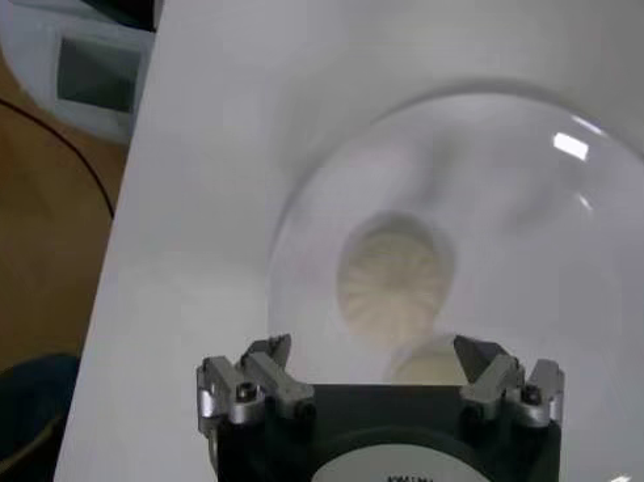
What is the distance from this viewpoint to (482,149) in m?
0.318

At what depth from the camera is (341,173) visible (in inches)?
12.59

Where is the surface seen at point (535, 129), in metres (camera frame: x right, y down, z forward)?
(0.157, -0.082, 0.308)

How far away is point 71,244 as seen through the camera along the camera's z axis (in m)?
1.227

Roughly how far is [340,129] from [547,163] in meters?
0.159

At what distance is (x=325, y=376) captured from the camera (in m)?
0.332

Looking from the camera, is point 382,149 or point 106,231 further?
point 106,231

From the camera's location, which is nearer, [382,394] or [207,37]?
[382,394]

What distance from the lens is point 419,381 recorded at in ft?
1.048

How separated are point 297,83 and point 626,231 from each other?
275mm

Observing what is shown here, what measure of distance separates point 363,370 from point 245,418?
198 mm

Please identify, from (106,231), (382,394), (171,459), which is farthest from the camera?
(106,231)

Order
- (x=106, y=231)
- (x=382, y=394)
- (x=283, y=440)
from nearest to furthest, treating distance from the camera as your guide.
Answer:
(x=283, y=440) → (x=382, y=394) → (x=106, y=231)

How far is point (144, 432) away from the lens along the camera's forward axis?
35.2 cm

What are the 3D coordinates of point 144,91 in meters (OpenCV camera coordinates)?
(-0.142, -0.121, 0.361)

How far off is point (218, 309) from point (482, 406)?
9.58 inches

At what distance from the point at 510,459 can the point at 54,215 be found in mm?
1359

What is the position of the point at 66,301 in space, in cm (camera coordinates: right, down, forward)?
(-69.6, 16.7, 123.2)

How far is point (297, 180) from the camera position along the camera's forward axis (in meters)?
0.345

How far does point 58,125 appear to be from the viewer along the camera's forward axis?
117.2 cm

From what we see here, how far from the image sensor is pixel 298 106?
347mm

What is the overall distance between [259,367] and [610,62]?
343mm

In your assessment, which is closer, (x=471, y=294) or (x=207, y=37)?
(x=471, y=294)
